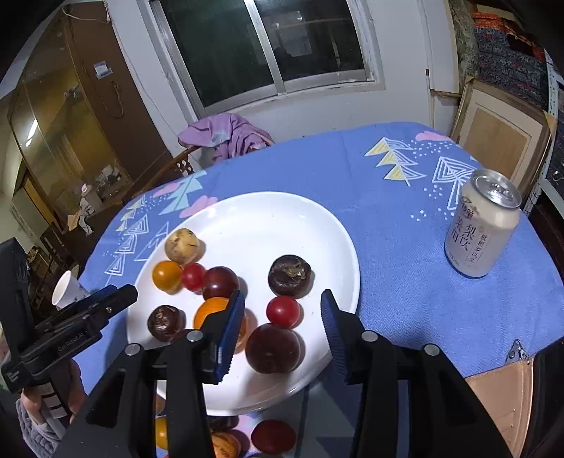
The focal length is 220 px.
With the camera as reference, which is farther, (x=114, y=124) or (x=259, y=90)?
(x=259, y=90)

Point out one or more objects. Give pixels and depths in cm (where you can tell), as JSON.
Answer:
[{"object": "little red tomato", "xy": [283, 311], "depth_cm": 16.3}, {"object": "can", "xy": [483, 226]}, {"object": "big dark plum", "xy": [274, 348], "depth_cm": 13.2}]

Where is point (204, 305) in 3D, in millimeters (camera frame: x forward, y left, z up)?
(159, 63, -52)

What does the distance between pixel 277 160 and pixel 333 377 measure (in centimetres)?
36.0

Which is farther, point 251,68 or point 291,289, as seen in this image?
point 251,68

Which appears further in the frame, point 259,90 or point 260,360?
point 259,90

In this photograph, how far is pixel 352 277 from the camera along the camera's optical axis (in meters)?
0.165

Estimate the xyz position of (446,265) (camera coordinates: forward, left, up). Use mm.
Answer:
(173, -165, -25)

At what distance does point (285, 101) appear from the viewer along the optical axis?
103.2 cm

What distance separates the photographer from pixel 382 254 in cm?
20.6

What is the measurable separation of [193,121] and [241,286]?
1.325m

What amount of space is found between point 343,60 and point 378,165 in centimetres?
109.8

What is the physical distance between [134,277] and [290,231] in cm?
27.0

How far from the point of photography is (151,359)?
6.2 cm

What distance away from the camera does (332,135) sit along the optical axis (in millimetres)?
407

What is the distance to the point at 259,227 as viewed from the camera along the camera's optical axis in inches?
10.60

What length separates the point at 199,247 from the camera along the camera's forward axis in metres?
0.273

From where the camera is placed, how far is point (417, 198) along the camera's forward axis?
0.786 ft
